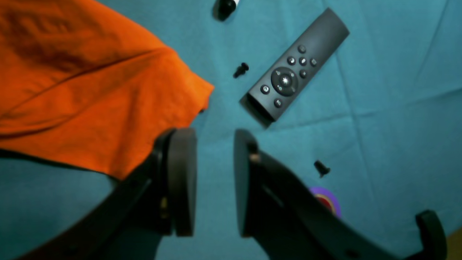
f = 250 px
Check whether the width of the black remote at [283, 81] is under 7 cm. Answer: Yes.
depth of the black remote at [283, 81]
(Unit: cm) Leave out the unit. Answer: 24.5
